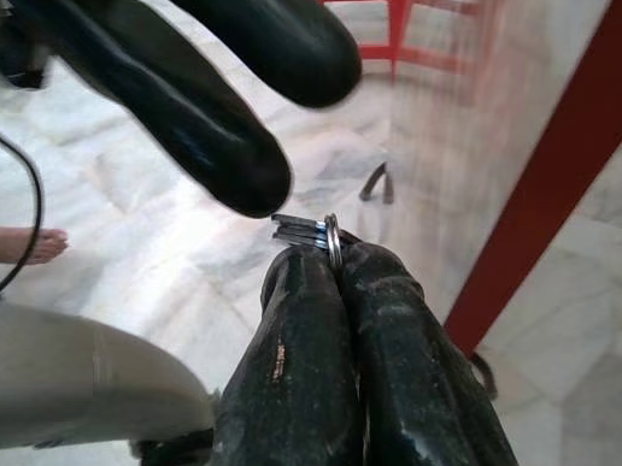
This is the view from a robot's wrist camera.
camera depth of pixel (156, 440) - 38.2 centimetres
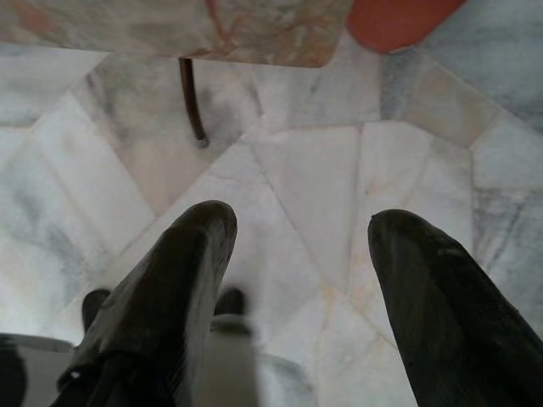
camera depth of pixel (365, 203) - 69.9 centimetres
